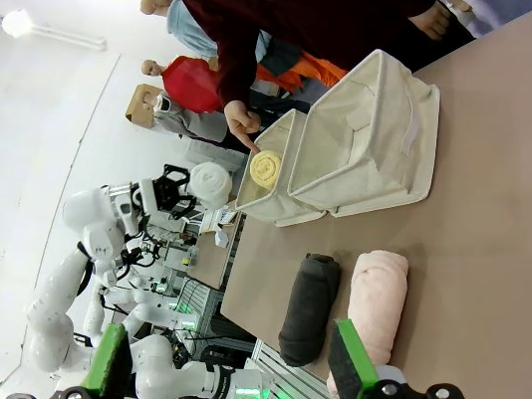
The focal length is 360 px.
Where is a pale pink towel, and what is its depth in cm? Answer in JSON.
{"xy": [378, 293], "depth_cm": 45.9}
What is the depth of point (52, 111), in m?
4.148
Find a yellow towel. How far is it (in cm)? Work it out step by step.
Location: (265, 168)
Edges: (259, 185), (270, 152)
Size in pixels = √((270 − 259)² + (185 − 152)²) = 35 px
Actual size ≈ 7.8 cm
Depth = focal length × actual size ÷ size in pixels = 360 × 7.8 ÷ 35 = 80.2 cm
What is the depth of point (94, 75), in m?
4.310
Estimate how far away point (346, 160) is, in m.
0.748
